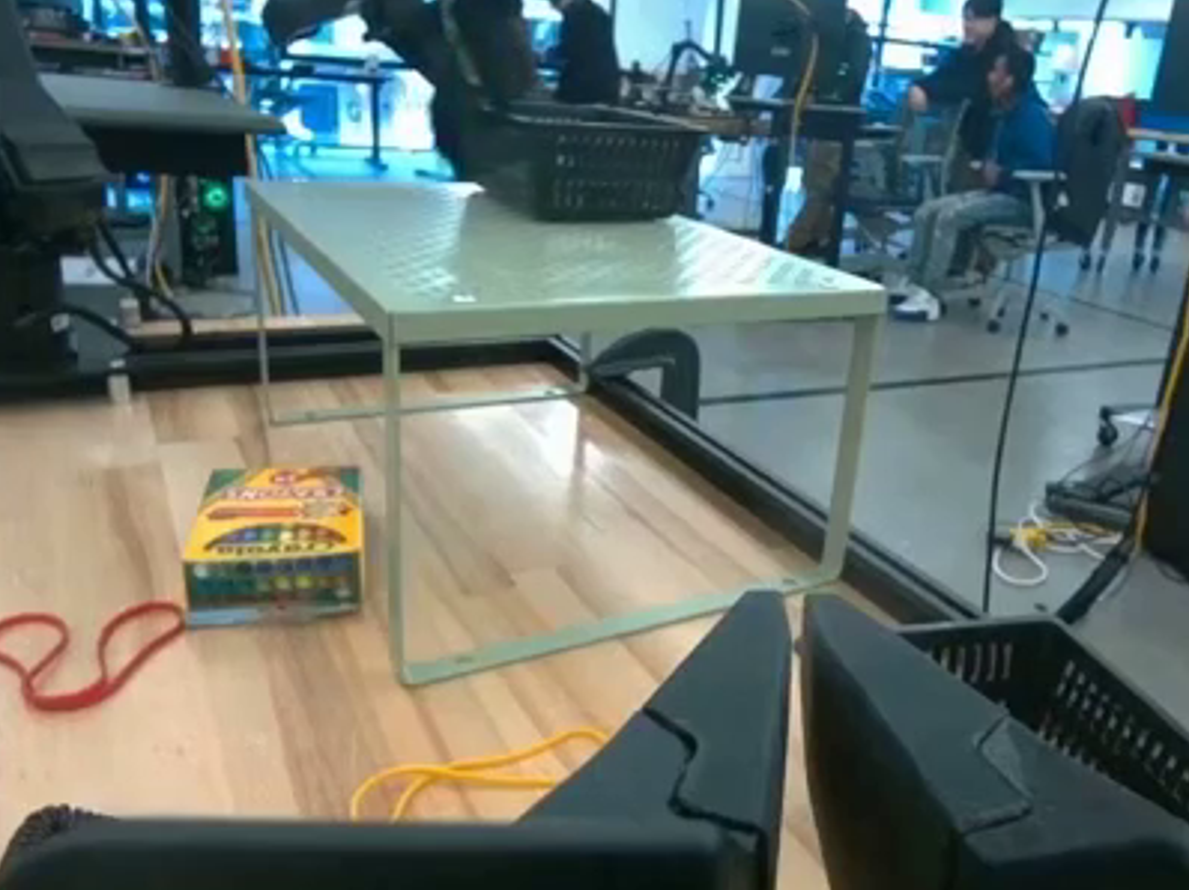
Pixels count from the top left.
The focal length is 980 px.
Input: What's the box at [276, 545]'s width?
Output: 74mm
